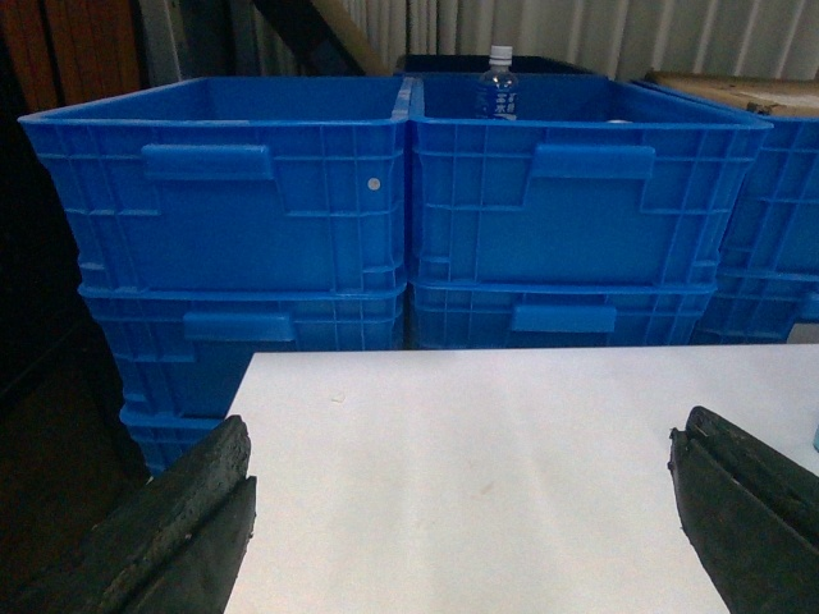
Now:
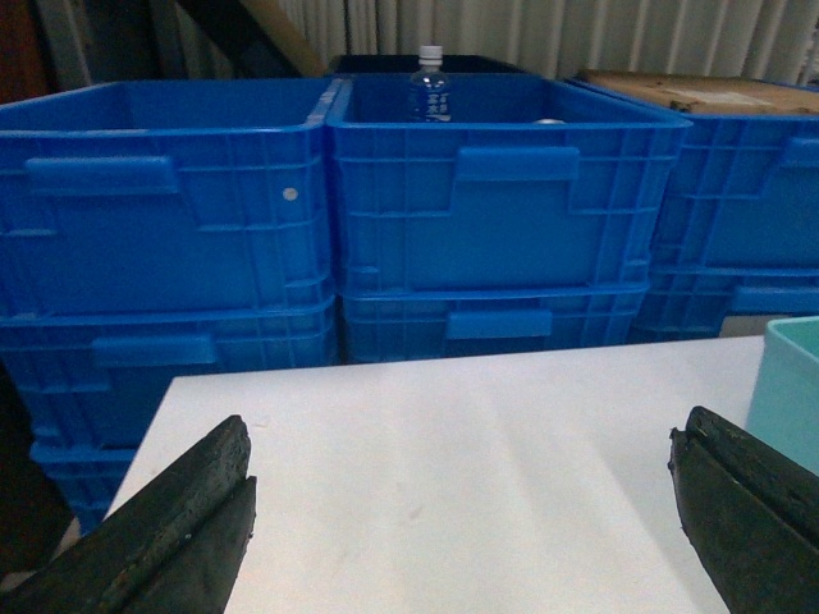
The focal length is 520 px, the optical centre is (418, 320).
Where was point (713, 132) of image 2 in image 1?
[793, 135]
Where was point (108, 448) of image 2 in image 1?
[187, 416]
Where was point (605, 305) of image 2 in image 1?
[671, 305]
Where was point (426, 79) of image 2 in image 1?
[495, 79]
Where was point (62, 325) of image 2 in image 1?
[158, 299]
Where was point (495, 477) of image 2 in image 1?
[561, 462]
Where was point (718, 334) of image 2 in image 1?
[786, 340]
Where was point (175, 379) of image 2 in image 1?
[255, 355]
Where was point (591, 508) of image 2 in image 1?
[657, 497]
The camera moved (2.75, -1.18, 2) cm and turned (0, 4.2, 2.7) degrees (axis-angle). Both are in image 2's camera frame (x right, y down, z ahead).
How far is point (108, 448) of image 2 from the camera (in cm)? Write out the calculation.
In image 1: (187, 416)
Lens distortion: small
Corrected for the turn = (187, 416) rotated by (0, -4.2, -2.7) degrees = (145, 432)
Parallax in x = 145 - 108 = 37 px
Pixels from centre = 145 - 418 = -273 px
Depth = (focal length · move right - pixels from centre · move ahead) / parallax = (520 · 2.75 - (-273) · 2) / 37 = (1430 - (-546)) / 37 = 1976 / 37 = 53.4 cm
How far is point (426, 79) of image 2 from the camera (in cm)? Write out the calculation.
In image 1: (495, 79)
Lens distortion: small
Corrected for the turn = (495, 79) rotated by (0, -4.2, -2.7) degrees = (445, 78)
Parallax in x = 445 - 426 = 19 px
Pixels from centre = 445 - 418 = 27 px
Depth = (focal length · move right - pixels from centre · move ahead) / parallax = (520 · 2.75 - 27 · 2) / 19 = (1430 - 54) / 19 = 1376 / 19 = 72.4 cm
